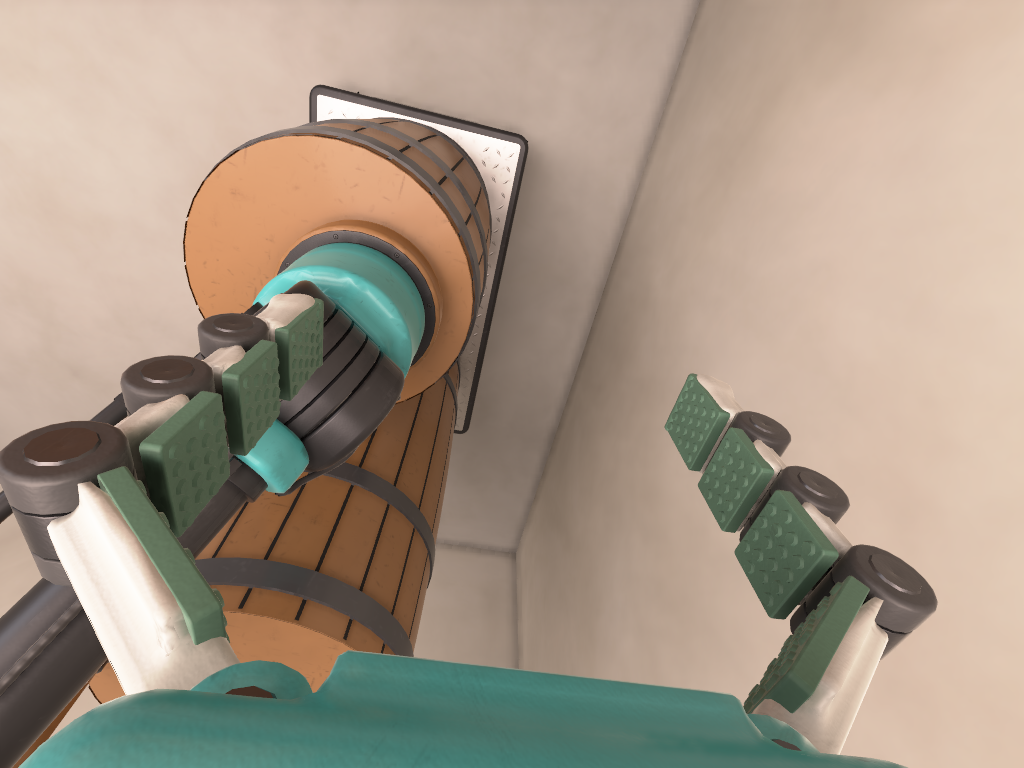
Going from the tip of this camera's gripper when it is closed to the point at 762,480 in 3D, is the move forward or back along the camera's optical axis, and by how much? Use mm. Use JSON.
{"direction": "back", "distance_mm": 38}

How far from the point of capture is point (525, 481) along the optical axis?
5.688 feet

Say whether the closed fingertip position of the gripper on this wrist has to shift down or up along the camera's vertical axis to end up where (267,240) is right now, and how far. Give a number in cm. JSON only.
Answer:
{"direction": "up", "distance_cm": 16.7}

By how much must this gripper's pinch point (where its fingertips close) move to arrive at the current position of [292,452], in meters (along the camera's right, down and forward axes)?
(-0.172, 0.059, 0.214)

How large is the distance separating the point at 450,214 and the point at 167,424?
51.8 cm

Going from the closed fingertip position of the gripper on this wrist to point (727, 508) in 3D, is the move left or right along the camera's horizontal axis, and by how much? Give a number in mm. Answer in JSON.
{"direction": "right", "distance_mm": 57}

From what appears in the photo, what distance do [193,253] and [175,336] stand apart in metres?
1.073

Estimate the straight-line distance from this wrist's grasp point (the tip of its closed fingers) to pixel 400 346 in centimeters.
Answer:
34.5

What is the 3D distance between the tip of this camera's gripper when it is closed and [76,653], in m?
0.333

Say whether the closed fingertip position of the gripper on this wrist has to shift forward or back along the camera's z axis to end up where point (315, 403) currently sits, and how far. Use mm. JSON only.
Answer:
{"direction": "forward", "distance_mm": 217}

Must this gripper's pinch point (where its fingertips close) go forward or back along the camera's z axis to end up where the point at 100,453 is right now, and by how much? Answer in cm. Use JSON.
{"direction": "back", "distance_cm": 7.9}

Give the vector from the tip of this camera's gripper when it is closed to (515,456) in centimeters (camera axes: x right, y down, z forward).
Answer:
(1.4, 26.9, 152.2)

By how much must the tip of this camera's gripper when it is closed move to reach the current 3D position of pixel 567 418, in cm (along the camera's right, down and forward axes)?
(18.2, 11.8, 135.0)

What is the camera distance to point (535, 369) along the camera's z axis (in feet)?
4.889

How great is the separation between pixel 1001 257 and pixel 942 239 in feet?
0.176

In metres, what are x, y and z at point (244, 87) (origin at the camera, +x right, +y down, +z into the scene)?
(-0.635, -0.703, 1.092)

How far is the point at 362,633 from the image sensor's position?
51.8 cm

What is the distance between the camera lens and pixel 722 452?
0.414 feet

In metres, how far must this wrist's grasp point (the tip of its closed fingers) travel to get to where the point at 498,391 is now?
1.382

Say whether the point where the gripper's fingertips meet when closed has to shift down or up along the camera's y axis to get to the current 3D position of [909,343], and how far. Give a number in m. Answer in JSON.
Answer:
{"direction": "up", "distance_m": 0.030}
